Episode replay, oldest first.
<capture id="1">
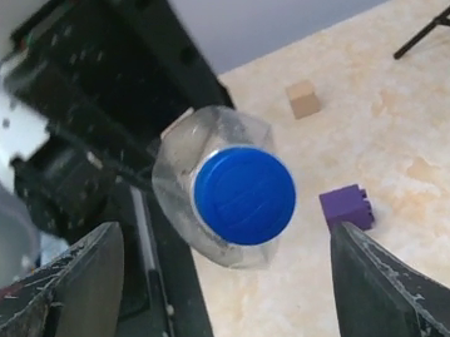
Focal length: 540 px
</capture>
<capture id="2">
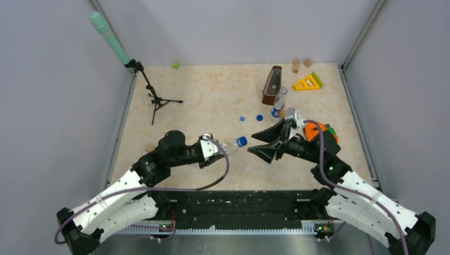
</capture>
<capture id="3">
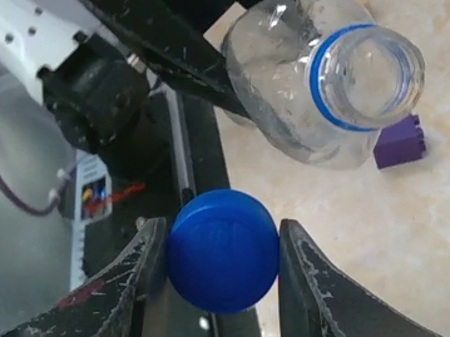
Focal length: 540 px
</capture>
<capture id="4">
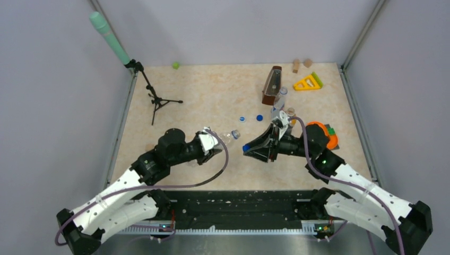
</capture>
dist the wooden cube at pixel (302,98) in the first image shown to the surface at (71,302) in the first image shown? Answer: 55.9 centimetres
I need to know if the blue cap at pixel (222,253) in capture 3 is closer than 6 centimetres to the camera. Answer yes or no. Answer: No
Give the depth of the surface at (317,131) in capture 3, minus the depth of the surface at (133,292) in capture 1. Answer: -36.7 centimetres
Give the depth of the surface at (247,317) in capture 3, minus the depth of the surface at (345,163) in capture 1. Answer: -48.6 centimetres
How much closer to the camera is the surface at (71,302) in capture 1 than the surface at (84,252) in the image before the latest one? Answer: 42.6 centimetres
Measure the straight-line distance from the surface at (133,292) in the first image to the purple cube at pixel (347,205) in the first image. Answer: 22.4 centimetres
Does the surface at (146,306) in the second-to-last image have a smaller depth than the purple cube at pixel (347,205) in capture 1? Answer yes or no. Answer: Yes
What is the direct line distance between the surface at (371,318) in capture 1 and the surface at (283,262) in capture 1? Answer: 40.9 centimetres
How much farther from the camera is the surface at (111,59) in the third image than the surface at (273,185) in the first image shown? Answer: 31.4 centimetres
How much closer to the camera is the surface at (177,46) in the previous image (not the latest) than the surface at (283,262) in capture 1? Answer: 29.5 centimetres
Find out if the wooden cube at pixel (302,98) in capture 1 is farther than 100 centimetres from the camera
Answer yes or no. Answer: No
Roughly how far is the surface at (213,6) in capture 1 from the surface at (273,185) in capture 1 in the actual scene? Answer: 66.0 centimetres
